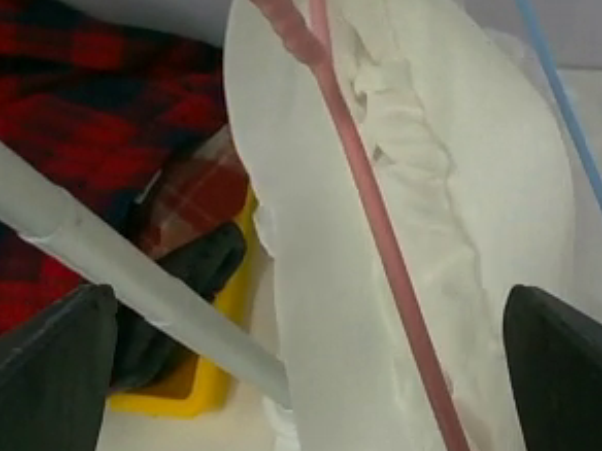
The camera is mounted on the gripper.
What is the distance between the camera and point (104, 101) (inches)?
I'd say 23.5 inches.
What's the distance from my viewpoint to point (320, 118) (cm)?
24.6 centimetres or so.
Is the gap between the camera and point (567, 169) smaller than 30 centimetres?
yep
